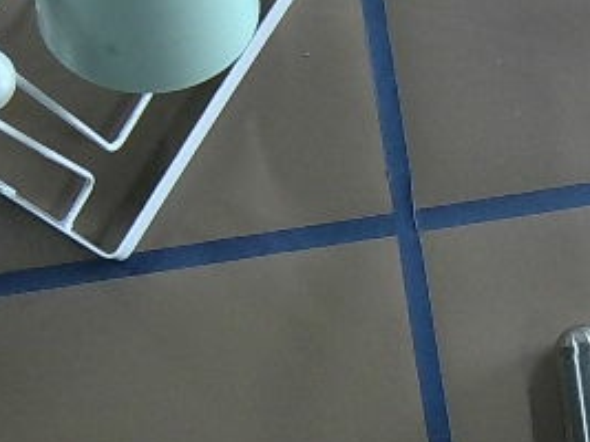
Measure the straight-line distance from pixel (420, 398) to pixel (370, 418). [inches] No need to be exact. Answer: The segment joining pixel (420, 398) and pixel (370, 418) has a length of 1 in.
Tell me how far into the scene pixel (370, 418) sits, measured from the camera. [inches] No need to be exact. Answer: Along the camera's viewing axis, pixel (370, 418) is 17 in out.
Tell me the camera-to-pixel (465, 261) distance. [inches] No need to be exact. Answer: Seen from the camera, pixel (465, 261) lies at a depth of 17 in.
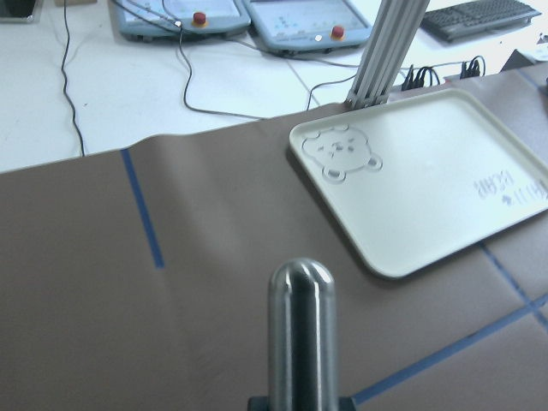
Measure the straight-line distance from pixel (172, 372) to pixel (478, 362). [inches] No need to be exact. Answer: The segment joining pixel (172, 372) and pixel (478, 362) has a length of 13 in.
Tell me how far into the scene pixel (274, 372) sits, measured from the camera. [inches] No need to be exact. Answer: Along the camera's viewing axis, pixel (274, 372) is 4 in out.
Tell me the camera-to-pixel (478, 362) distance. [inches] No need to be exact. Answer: Seen from the camera, pixel (478, 362) lies at a depth of 17 in.
